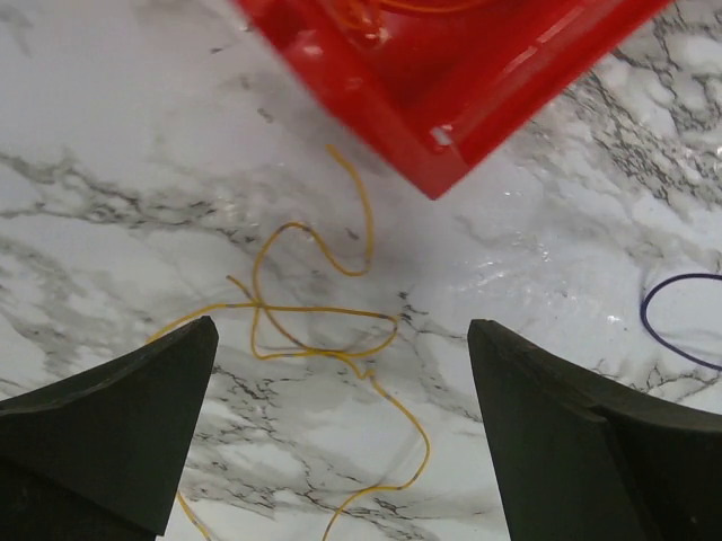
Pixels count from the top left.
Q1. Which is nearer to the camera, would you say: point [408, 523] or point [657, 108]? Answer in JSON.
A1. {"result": "point [657, 108]"}

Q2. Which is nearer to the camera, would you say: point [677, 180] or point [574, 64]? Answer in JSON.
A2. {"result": "point [574, 64]"}

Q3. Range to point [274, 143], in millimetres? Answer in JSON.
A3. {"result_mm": 162}

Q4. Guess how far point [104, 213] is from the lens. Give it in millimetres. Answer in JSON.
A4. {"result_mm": 174}

